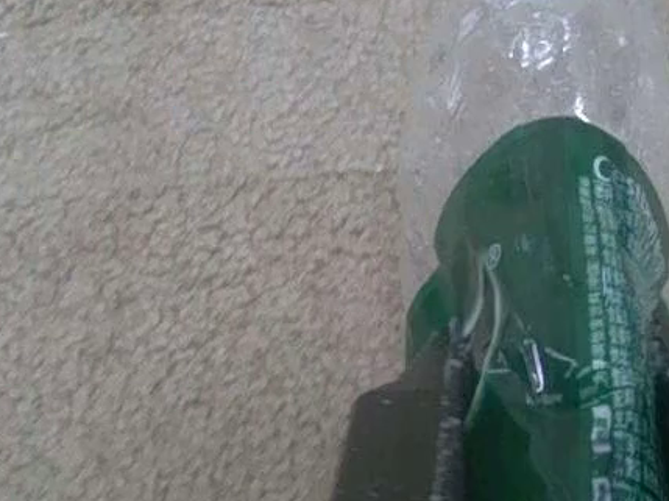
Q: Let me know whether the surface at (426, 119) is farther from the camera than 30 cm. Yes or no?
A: no
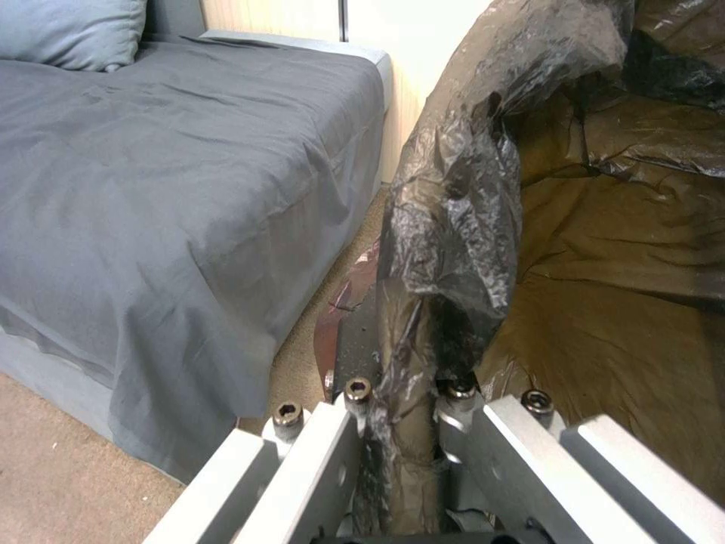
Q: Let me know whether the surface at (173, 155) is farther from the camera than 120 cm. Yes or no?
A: no
